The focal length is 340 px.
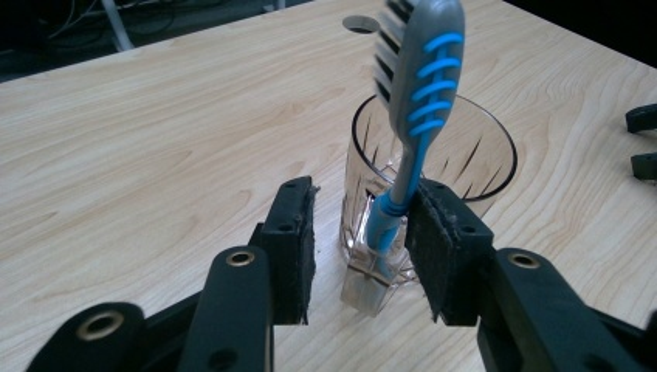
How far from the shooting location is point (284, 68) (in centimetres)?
35.7

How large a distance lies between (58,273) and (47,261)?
0.041 ft

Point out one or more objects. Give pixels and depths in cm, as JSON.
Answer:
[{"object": "grey-and-blue plastic toothbrush", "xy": [406, 117], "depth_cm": 7.7}]

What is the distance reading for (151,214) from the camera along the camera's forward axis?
0.234 m

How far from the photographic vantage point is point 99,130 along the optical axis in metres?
0.280

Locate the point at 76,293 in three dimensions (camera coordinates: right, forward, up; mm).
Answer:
(-149, 197, -64)

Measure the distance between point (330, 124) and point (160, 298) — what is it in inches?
7.62

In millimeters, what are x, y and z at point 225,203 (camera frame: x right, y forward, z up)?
(-75, 245, -13)

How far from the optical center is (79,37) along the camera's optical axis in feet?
4.959

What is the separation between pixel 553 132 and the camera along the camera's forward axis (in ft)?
1.074

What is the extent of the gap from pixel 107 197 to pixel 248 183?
100mm

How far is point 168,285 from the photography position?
205 millimetres

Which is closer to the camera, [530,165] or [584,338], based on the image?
[584,338]

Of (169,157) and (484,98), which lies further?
(484,98)

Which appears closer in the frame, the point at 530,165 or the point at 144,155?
the point at 144,155

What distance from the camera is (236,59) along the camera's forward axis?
36.1 centimetres

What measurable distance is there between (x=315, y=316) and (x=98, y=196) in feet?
0.583

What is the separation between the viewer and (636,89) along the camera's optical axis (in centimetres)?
39.0
